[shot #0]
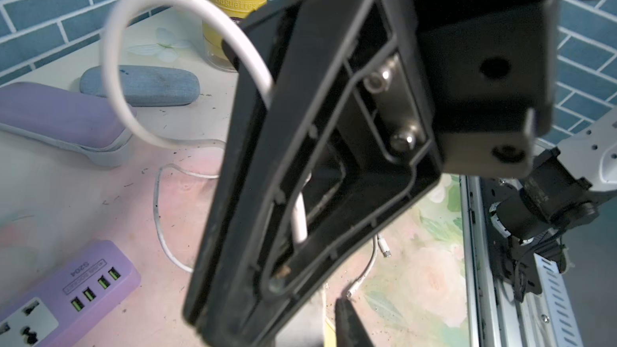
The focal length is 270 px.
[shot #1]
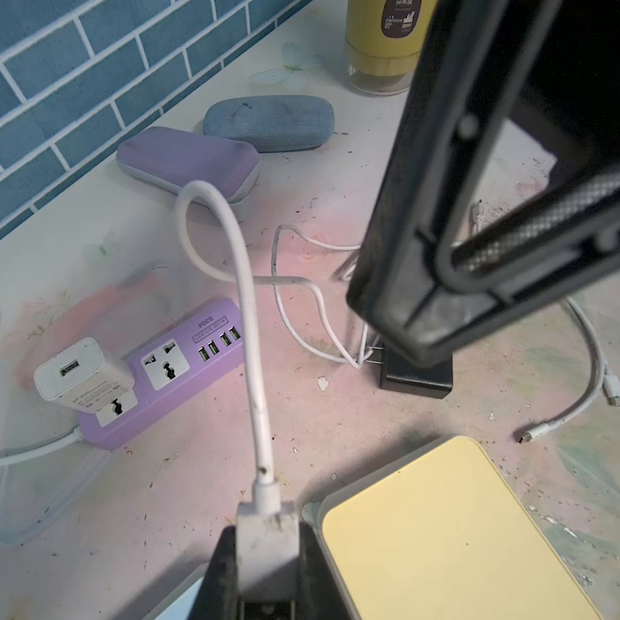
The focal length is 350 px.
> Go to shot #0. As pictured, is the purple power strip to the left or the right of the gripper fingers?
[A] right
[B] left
B
